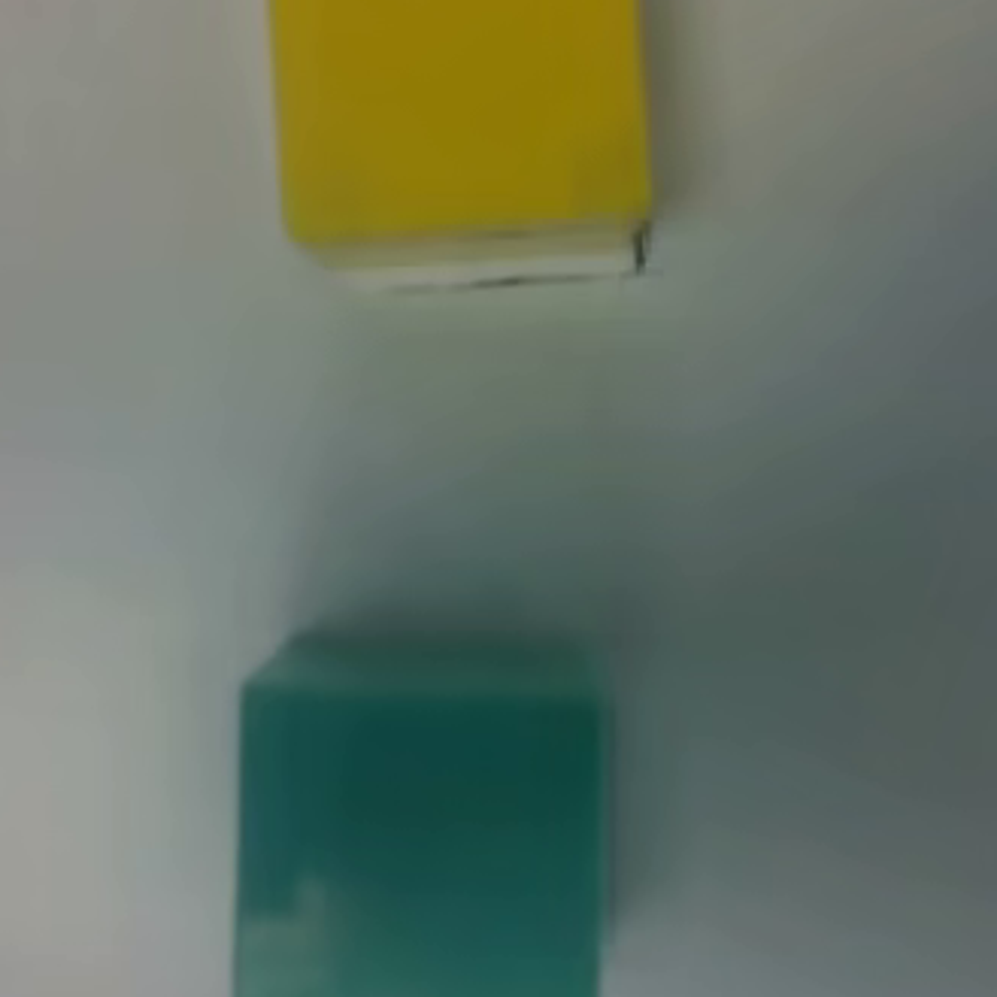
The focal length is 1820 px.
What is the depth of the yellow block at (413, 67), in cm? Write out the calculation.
True span ≈ 4.0 cm
Edge pixels: (269, 77), (644, 53)
Span in pixels = √((644 - 269)² + (77 - 53)²) = 376 px
Distance = focal length · true span / span in pixels = 1820 · 4.0 / 376 = 19.4 cm
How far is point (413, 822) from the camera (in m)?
0.193
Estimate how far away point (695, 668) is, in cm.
23.2
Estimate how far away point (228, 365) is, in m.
0.232
